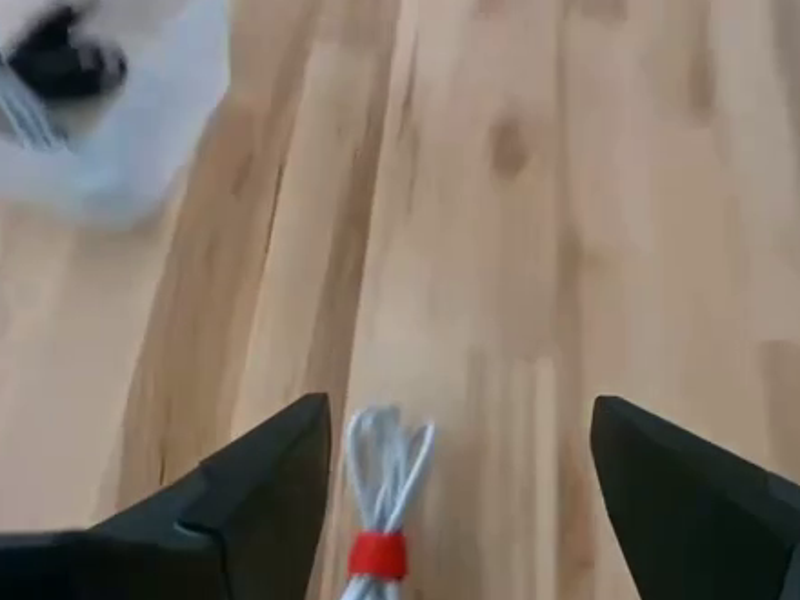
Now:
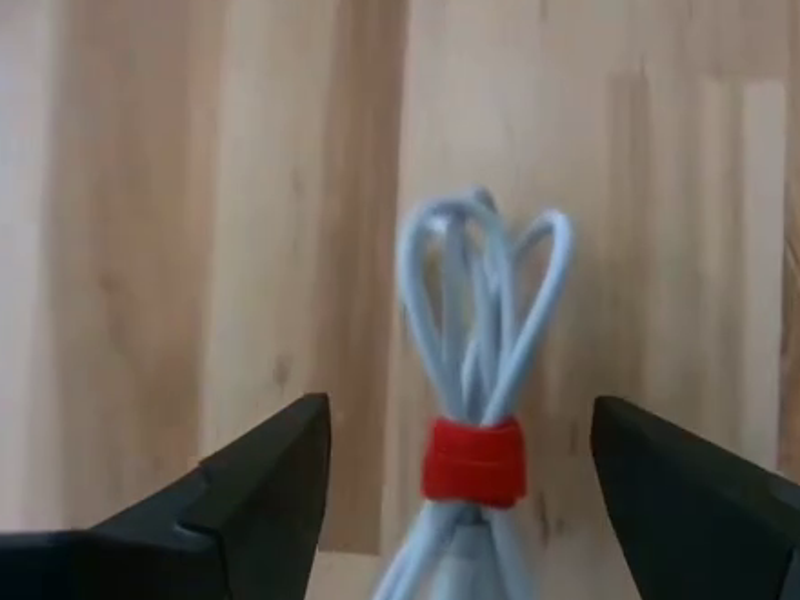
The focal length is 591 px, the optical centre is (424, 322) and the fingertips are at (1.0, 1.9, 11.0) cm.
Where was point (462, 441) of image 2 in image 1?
[372, 543]
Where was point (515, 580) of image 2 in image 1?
out of view
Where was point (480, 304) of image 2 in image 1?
[387, 468]
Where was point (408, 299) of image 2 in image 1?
[348, 462]
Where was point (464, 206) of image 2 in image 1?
[383, 411]
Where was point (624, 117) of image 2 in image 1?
[472, 371]
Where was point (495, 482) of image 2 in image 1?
[390, 564]
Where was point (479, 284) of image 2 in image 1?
[386, 457]
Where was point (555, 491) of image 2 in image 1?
[427, 590]
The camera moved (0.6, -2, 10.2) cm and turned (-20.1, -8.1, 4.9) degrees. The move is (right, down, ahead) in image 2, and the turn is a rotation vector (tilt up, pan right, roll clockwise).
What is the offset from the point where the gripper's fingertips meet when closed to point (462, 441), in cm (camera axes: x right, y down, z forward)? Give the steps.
Same point in image 1: (372, 543)
Lens distortion: small
With the camera's turn undone = (372, 543) rotated by (20.1, 8.1, -4.9) degrees = (466, 326)
Parallax in y = 326 - 441 = -115 px
Pixels from centre = 326 - 322 = 4 px
Depth = (focal length * move down - pixels from centre * move ahead) / parallax = (591 * (-2) - 4 * 10.2) / (-115) = (-1182 - 40.8) / (-115) = -1222.8 / (-115) = 10.6 cm
Right of the camera = (x - centre x) * depth / focal length = (462 - 424) * 10.6 / 591 = 0.7 cm
Down from the camera = (y - centre y) * depth / focal length = (441 - 322) * 10.6 / 591 = 2.1 cm
Offset = (right, down, depth) - fingertips = (0.7, 2.1, 10.6) - (1.0, 1.9, 11.0) = (-0.3, 0.2, -0.4) cm
If I closed now, would that point be between the fingertips? yes
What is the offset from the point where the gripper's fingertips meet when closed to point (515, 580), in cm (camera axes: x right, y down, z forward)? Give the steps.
Same point in image 1: out of view, so can't triangulate
Depth by eye ≈ 11.6 cm
Right of the camera = (x - centre x) * depth / focal length = (515 - 424) * 11.6 / 591 = 1.8 cm
Down from the camera = (y - centre y) * depth / focal length = (580 - 322) * 11.6 / 591 = 5.1 cm
Offset = (right, down, depth) - fingertips = (1.8, 5.1, 11.6) - (1.0, 1.9, 11.0) = (0.8, 3.2, 0.6) cm
If I closed now, would that point be between the fingertips? no
